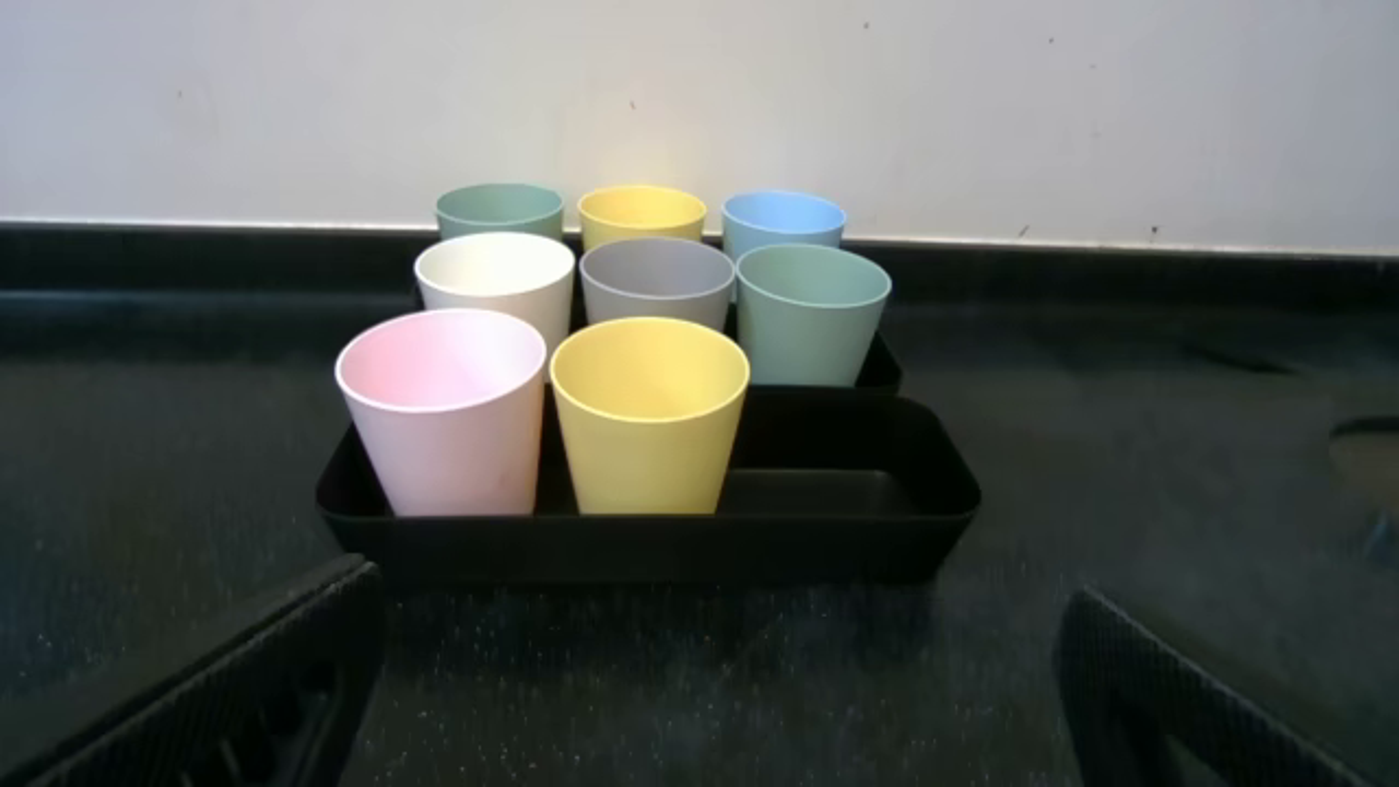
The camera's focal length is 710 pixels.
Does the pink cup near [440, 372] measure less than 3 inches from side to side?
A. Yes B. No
A

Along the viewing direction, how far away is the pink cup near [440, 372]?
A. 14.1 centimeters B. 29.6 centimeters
B

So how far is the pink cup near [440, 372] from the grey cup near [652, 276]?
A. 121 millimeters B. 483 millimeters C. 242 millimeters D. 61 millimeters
A

